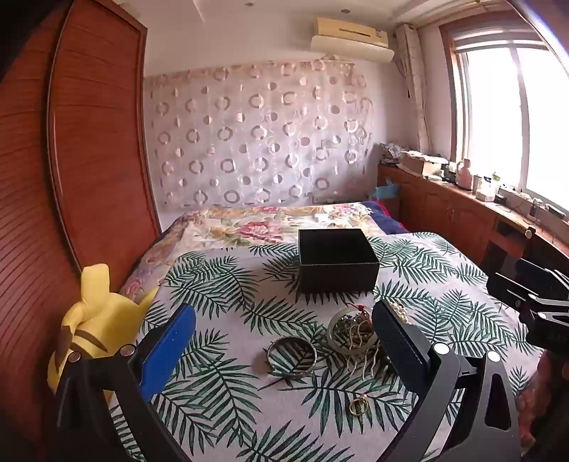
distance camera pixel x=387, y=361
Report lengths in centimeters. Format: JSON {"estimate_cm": 22}
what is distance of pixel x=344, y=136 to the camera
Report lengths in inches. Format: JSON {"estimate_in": 79}
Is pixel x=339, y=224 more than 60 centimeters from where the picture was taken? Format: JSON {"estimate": true}
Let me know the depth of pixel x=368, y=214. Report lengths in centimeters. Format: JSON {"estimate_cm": 143}
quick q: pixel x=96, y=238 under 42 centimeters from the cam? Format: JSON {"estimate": false}
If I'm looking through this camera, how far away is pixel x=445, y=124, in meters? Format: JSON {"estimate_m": 1.44}
